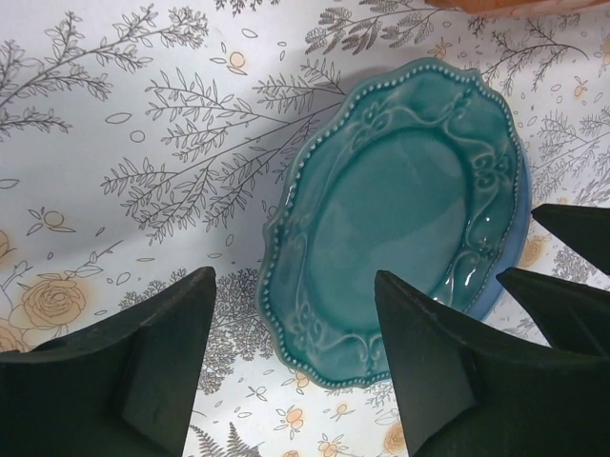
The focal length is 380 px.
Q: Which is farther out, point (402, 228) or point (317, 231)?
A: point (402, 228)
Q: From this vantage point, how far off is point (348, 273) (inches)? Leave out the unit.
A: 8.9
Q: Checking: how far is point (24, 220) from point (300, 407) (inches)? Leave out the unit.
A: 8.5
